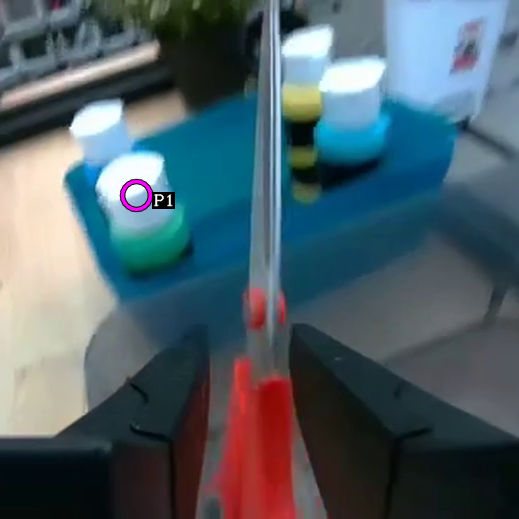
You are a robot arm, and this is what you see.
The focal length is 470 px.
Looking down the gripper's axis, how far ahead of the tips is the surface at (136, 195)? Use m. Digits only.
0.080

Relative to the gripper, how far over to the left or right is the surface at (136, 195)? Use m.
left by 0.036

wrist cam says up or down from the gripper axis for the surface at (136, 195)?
up

